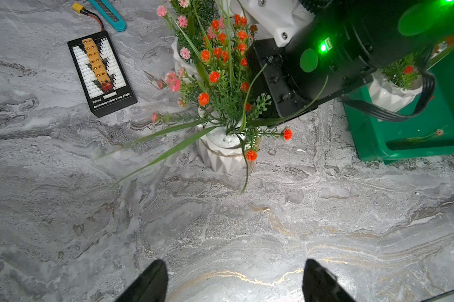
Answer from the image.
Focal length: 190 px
required lateral move for the storage box at pixel column 412, row 151: right
gripper advance to level with the storage box at pixel column 412, row 151 (cm): 19.2
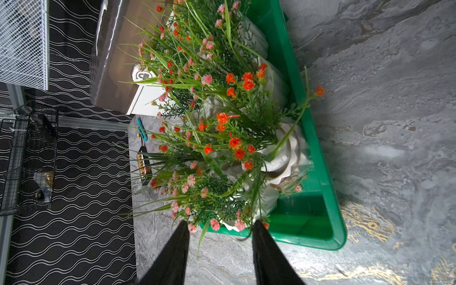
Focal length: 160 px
gripper advance to level with the potted gypsophila at pixel column 234, row 143 (cm): 6.1
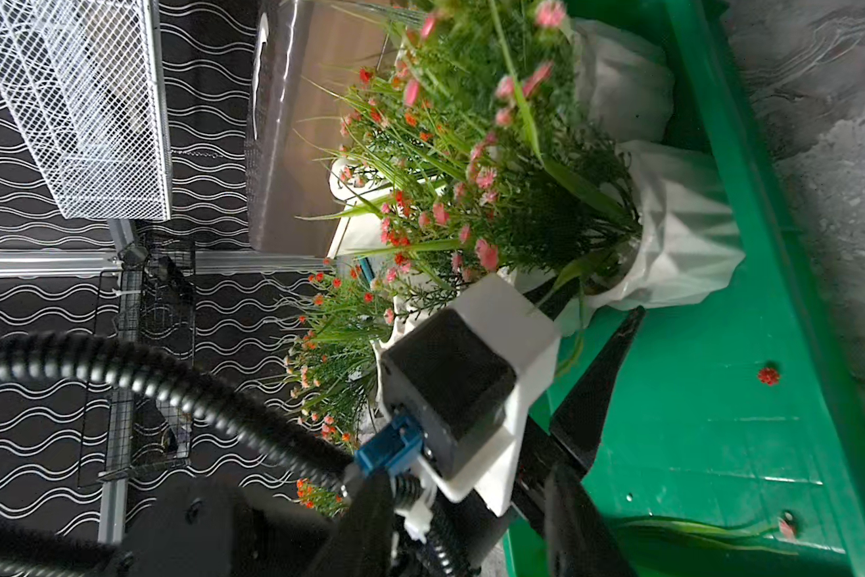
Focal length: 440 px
gripper advance to level with the loose red blossom at pixel column 770, row 377 (cm): 11.5
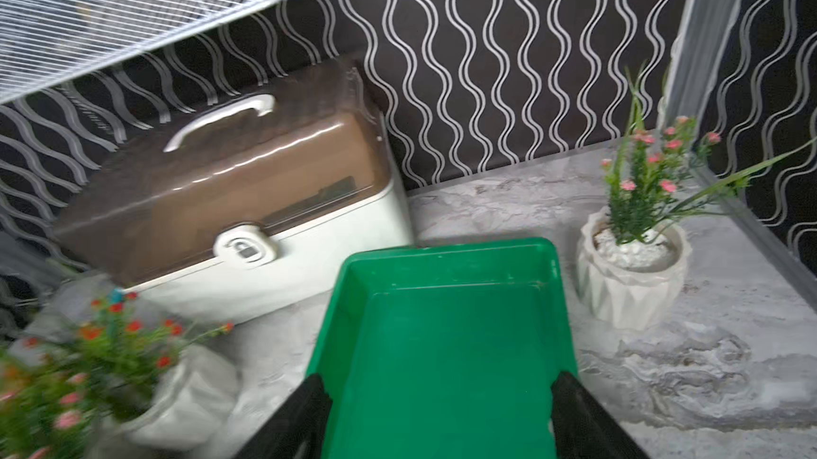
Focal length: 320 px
gripper advance to level with the lone pot at pixel column 631, row 278 (cm): 15.5
